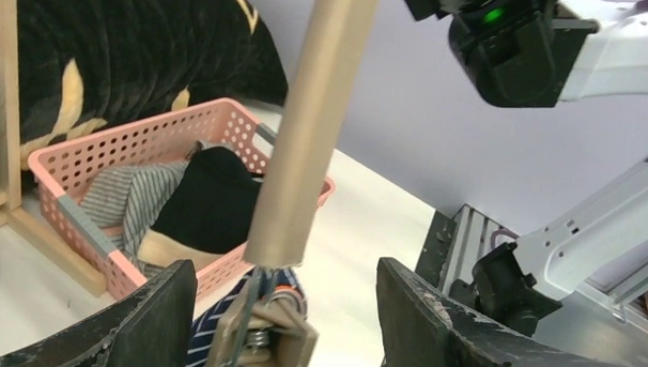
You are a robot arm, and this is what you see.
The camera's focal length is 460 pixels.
[request] The grey-white striped shorts located at (x=133, y=197) vs the clip located at (x=264, y=340): is the first one farther from the camera? True or false?
[reply] true
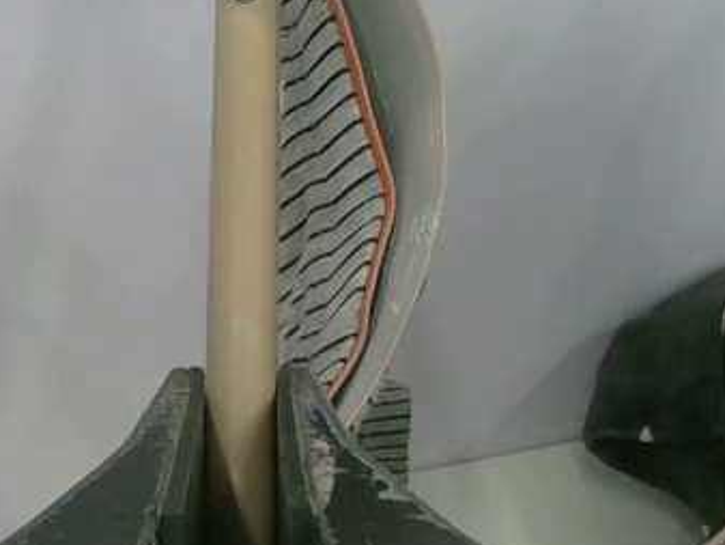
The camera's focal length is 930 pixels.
[request] The spot at pixel (x=657, y=296) vs the spot at pixel (x=629, y=95): is the first one farther from the camera? True or false?
[reply] true
